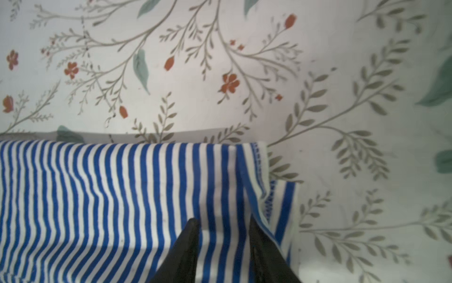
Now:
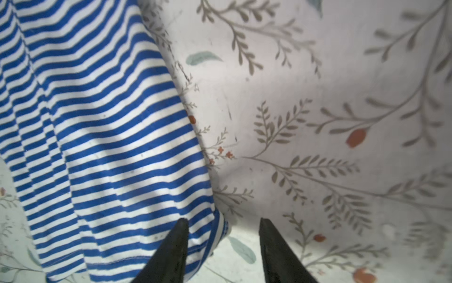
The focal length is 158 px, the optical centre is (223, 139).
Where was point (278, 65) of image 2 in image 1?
out of view
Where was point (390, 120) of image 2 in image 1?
out of view
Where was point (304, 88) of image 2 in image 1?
out of view
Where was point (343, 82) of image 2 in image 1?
out of view
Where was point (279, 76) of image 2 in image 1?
out of view
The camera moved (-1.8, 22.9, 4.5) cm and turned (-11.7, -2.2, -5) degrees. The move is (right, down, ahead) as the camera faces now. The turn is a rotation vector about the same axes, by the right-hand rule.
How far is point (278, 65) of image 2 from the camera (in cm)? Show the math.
Same point in image 1: out of view, so can't triangulate
Depth by eye ≈ 9.1 cm
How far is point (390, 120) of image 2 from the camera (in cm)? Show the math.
Same point in image 1: out of view, so can't triangulate
Depth by eye ≈ 8.2 cm
